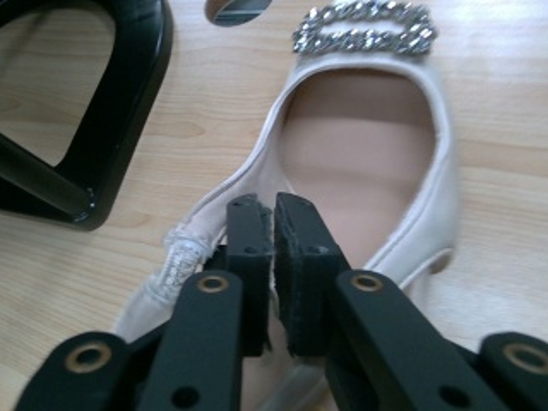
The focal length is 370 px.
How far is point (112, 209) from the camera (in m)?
0.211
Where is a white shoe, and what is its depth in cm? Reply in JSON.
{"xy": [355, 148], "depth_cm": 17.7}
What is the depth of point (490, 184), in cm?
15.4
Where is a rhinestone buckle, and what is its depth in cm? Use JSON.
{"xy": [408, 43], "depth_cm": 13.6}
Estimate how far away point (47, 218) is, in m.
0.210
